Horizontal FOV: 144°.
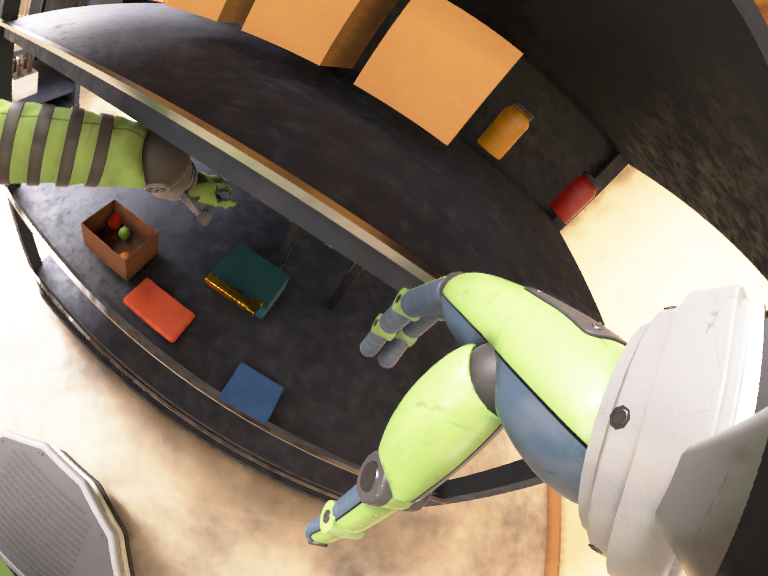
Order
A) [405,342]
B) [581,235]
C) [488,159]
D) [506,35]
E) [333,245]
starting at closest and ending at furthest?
[405,342], [333,245], [506,35], [488,159], [581,235]

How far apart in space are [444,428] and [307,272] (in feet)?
2.74

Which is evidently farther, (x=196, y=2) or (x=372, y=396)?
(x=372, y=396)

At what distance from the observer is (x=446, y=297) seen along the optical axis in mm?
115

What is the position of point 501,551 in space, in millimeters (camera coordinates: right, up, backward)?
(643, -1441, -1136)

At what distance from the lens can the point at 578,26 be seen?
0.27 metres

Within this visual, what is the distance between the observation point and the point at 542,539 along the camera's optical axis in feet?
4.24

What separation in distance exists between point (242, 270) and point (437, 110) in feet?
1.80

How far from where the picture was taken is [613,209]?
8.249 feet

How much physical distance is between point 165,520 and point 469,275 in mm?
1193

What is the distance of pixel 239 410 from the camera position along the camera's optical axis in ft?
1.71

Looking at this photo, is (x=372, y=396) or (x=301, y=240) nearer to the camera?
(x=372, y=396)

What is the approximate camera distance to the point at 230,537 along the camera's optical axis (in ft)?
2.30

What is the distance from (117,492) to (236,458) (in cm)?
48.2

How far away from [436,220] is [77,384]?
4.280 ft

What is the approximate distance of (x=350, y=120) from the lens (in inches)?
15.69

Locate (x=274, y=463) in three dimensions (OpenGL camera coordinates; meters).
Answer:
(-0.342, -0.549, -0.802)

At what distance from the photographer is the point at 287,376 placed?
64.3cm

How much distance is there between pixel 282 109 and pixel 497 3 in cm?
51.5

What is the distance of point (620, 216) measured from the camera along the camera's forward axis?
237.4cm

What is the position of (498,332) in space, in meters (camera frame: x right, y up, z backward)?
(0.031, -0.012, -0.077)

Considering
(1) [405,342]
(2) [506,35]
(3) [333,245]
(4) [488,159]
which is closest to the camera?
(1) [405,342]

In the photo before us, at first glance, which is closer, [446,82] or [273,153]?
[273,153]
